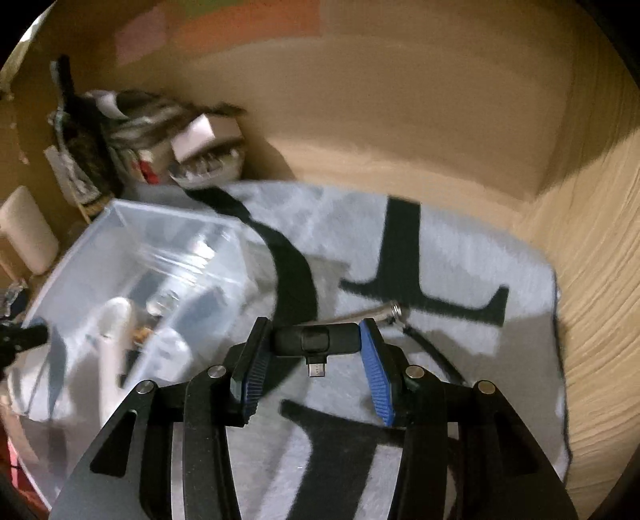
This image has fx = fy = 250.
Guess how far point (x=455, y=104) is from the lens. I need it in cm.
Maybe 20.7 centimeters.

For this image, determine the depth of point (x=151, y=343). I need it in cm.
It's roughly 14.0 centimeters from the lens.

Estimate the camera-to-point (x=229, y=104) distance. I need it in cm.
It's roughly 26.2 centimeters from the lens.

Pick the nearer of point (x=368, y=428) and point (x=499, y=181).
Point (x=368, y=428), it seems.

